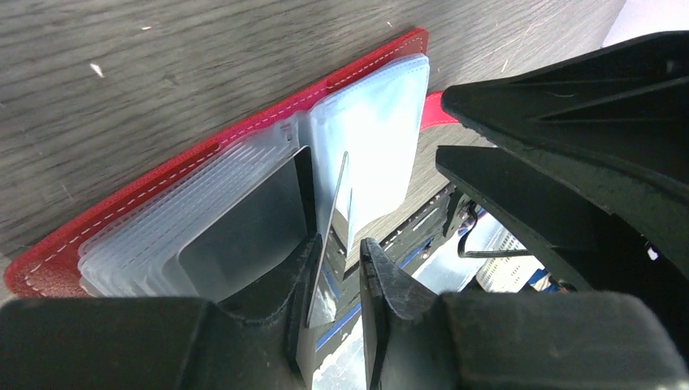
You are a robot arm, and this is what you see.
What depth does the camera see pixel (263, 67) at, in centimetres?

From the viewpoint of this photo, pixel (263, 67) is 10.2cm away.

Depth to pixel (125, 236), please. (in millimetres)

The camera is separated from pixel (125, 236) by 92mm.

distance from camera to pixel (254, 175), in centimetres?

Seen from the camera, pixel (254, 175) lies at a depth of 10.9cm.

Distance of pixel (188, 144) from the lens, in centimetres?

The distance between the lens and pixel (188, 144) is 9.8cm.

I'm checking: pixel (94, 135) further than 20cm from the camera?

Nope.

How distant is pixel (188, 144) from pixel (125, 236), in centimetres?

The actual distance between pixel (125, 236) and pixel (188, 144) is close to 3.0cm.

